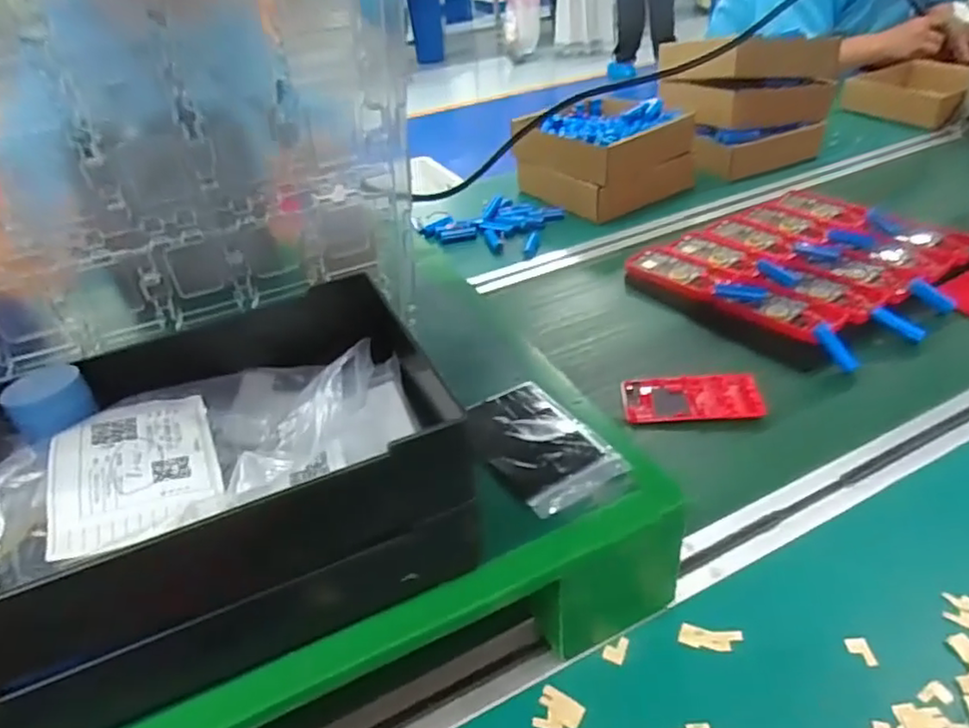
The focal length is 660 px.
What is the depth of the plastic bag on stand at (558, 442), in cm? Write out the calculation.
Edge pixels: (478, 402), (590, 496)
Physical size ≈ 9.6 cm
Size in the image = sqrt((590 - 478)^2 + (496 - 402)^2) = 146 px
Depth = focal length * physical size / size in the image = 660 * 9.6 / 146 = 43.4 cm
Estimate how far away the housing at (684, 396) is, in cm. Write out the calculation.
Edge pixels: (621, 401), (763, 396)
Physical size ≈ 13.6 cm
Size in the image = sqrt((763 - 621)^2 + (401 - 396)^2) = 142 px
Depth = focal length * physical size / size in the image = 660 * 13.6 / 142 = 63.2 cm
